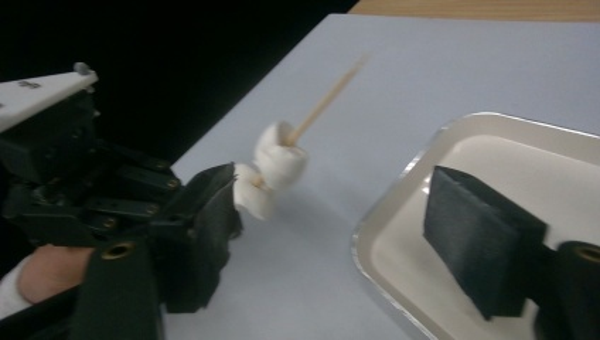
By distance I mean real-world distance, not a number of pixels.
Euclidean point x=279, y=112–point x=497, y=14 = 27 cm
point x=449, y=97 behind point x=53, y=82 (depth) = 12 cm
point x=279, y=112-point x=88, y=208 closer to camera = point x=88, y=208
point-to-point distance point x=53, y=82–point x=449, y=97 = 29 cm
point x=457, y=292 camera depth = 18 cm
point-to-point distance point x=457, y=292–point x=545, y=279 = 13 cm
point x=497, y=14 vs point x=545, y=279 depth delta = 27 cm
